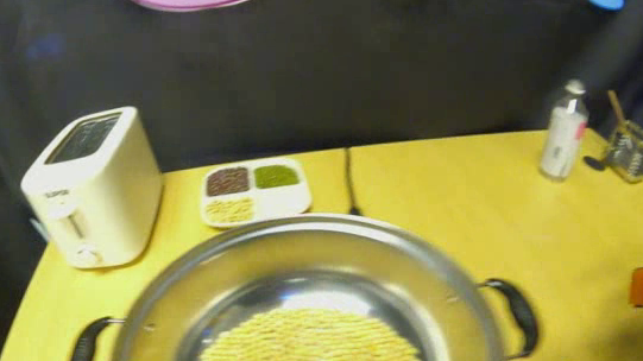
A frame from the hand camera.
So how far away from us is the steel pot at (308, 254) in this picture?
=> About 344 mm.
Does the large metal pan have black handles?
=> Yes, it has a black handle on each side.
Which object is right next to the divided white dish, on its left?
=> The white toaster.
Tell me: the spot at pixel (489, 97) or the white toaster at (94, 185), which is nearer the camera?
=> The white toaster at (94, 185).
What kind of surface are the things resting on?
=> They are resting on a yellow tabletop.
